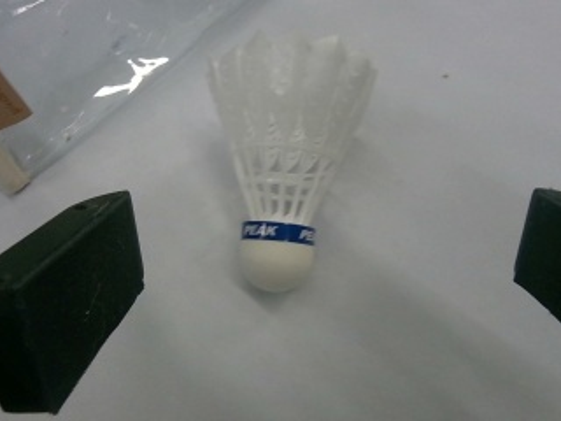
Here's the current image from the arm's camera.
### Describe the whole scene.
A white shuttlecock with a blue band lies on a plain white surface, with its rounded tip toward the camera. Clear plastic, like a bag, is in the upper left corner. Two dark gripper fingers show at the left and right edges.

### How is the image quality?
The picture is a little soft and grainy, with dull, even light and a bright glare on the clear plastic.

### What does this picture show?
It shows a white badminton shuttlecock on a white surface between the two dark fingers of a gripper.

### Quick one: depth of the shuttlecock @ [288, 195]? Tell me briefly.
Along the camera's viewing axis, the shuttlecock @ [288, 195] is 0.135 m out.

